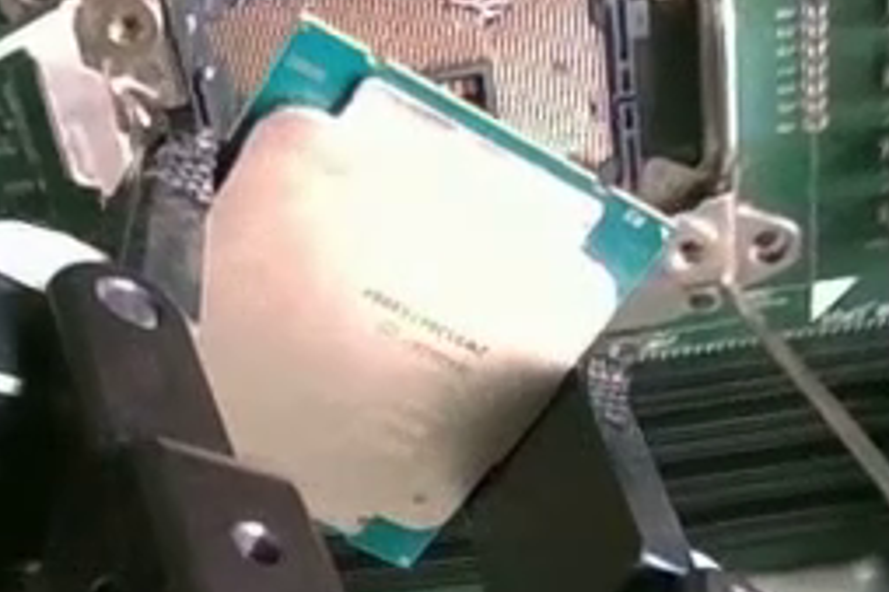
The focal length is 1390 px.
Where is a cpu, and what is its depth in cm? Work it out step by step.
Location: (418, 306)
Edge pixels: (211, 210), (548, 403)
Size in the image = √((548 − 211)² + (403 − 210)²) = 388 px
Physical size ≈ 4.3 cm
Distance = focal length × physical size ÷ size in the image = 1390 × 4.3 ÷ 388 = 15.4 cm
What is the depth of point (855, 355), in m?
0.205
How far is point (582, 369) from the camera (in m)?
0.150
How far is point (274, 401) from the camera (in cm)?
15.1
